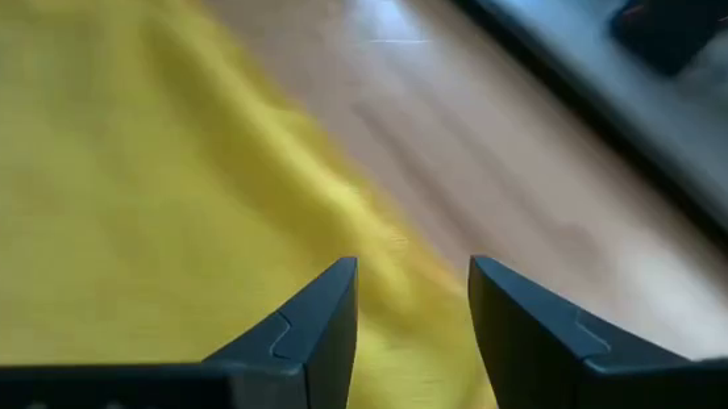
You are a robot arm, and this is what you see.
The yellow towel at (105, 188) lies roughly 14 cm from the fingertips.
